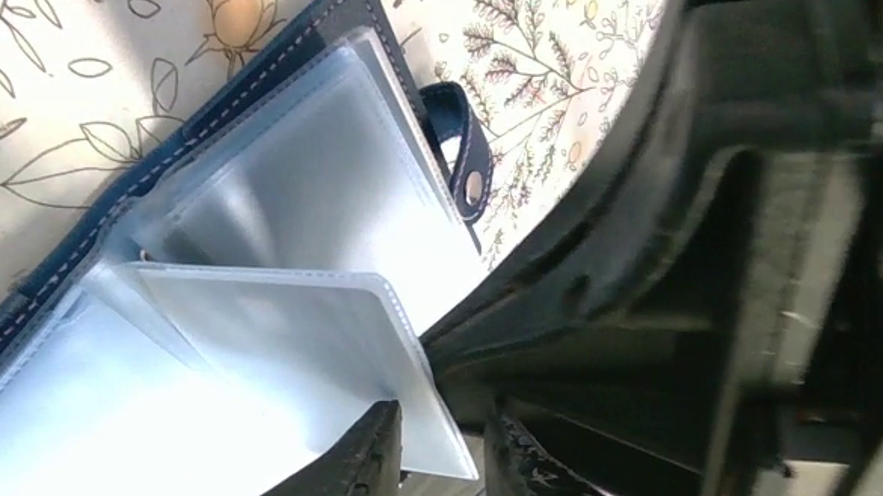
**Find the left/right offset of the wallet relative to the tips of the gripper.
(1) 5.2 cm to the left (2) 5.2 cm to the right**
1

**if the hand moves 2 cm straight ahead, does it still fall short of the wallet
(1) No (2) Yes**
1

